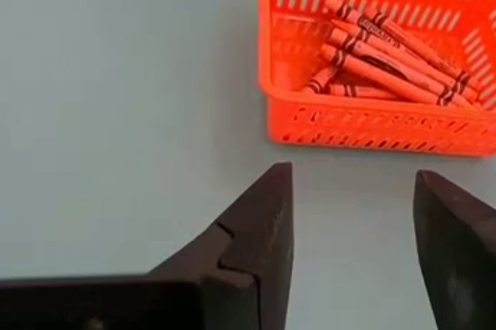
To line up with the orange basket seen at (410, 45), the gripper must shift right.
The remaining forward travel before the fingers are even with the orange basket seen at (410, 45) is 16.9 centimeters.
